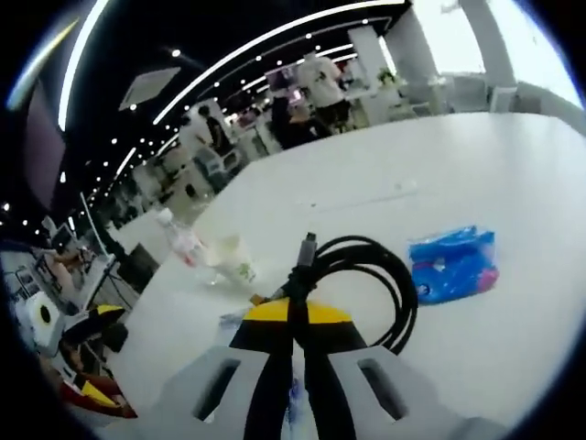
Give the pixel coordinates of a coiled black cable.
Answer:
(366,275)

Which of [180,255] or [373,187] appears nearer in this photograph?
[180,255]

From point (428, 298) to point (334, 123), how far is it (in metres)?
2.523

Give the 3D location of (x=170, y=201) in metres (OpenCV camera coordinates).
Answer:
(-3.146, -0.385, 4.105)

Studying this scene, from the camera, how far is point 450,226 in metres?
0.236

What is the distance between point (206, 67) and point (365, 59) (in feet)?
12.756

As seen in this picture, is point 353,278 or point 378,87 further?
point 378,87

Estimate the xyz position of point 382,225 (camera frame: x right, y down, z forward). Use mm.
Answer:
(146, 14, 310)

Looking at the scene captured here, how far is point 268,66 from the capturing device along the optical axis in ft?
12.733

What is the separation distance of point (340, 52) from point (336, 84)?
3.576 meters

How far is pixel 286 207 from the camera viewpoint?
48.8 cm

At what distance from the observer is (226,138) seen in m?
2.863

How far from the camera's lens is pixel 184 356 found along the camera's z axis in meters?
0.225

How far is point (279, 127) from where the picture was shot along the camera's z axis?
225.2cm

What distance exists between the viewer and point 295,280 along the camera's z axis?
4.76 inches

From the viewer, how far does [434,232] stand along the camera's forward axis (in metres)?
0.245

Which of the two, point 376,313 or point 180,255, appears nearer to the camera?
point 376,313

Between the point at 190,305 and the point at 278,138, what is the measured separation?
2.340 m
